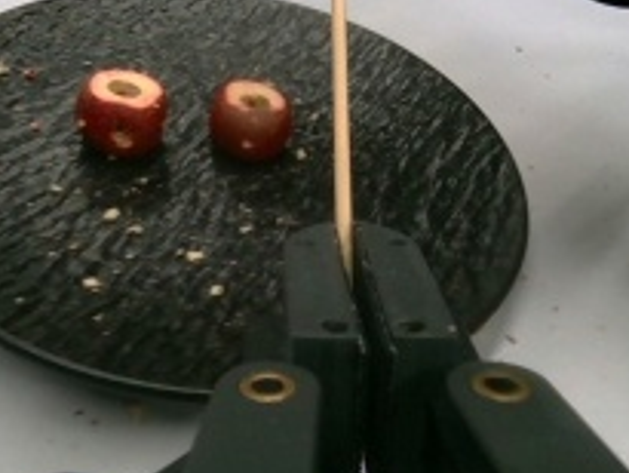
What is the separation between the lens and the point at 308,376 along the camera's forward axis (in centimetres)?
7.3

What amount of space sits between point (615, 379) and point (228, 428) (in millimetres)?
177

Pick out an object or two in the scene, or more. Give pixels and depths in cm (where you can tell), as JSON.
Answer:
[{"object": "black plate", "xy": [7, 290], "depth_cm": 16.2}, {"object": "thin wooden stick", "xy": [335, 59]}]

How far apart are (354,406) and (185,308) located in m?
0.106

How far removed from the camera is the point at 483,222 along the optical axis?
220mm

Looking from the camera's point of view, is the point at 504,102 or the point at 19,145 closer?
the point at 19,145

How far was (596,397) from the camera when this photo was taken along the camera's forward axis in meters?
0.201

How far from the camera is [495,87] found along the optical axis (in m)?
0.329

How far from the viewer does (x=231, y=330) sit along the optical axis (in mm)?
174

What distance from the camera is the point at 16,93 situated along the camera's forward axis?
228 millimetres

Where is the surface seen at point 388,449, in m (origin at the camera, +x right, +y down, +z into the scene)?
(0.009, 0.025, 0.079)

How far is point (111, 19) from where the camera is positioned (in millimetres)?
268

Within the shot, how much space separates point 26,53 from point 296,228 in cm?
12.3

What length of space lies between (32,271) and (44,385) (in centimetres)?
3.0

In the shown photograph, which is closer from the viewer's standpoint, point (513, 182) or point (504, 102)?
point (513, 182)

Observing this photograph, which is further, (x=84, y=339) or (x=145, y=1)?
(x=145, y=1)

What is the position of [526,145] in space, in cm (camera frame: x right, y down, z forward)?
(9.2, -3.9, 29.6)

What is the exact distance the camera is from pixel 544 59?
14.23 inches
